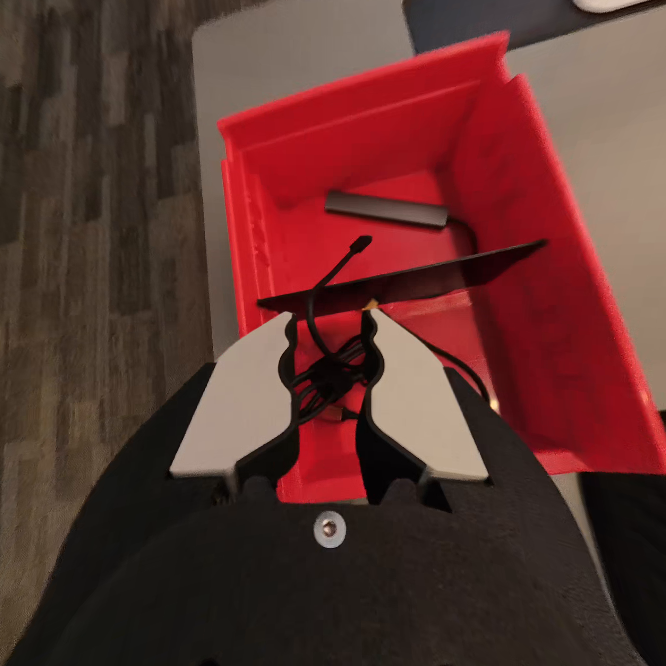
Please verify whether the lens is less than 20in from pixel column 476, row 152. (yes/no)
yes

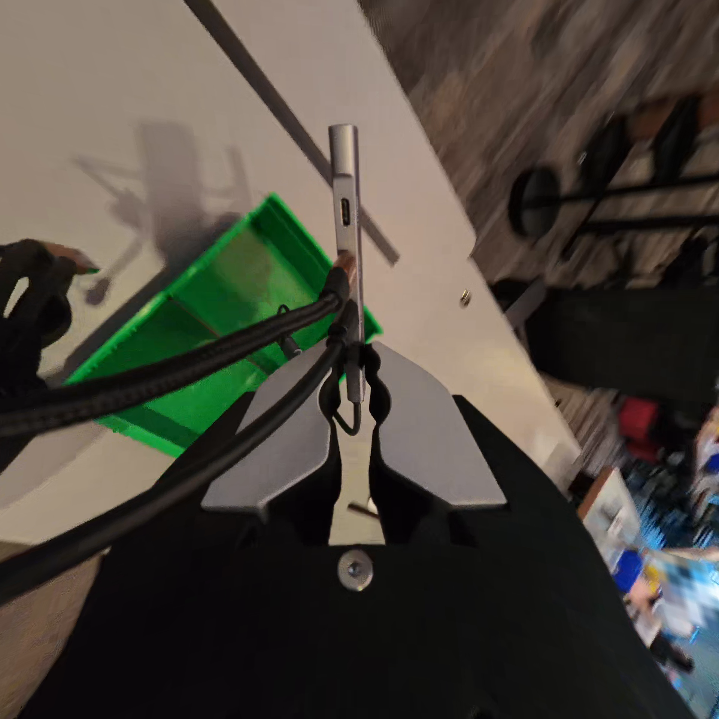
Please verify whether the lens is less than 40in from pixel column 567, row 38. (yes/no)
no

